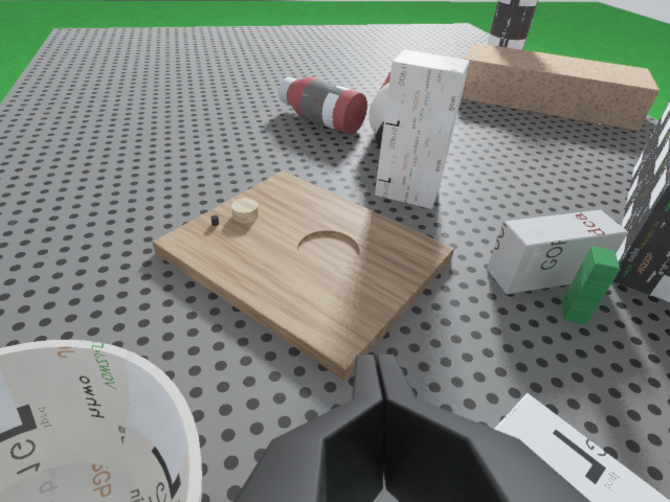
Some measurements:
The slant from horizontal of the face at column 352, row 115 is 90 deg.
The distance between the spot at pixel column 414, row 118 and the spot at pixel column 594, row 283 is 17.6 centimeters.
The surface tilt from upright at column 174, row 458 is 23 deg.
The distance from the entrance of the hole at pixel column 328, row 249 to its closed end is 0.3 centimeters.
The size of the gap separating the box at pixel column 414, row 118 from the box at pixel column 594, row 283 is 13.1 centimeters.
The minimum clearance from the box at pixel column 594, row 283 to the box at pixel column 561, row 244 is 1.4 centimeters.
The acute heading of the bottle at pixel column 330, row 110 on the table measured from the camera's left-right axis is 37 deg.
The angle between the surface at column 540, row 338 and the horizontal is 0 deg.
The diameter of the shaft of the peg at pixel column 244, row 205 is 2.0 centimeters.
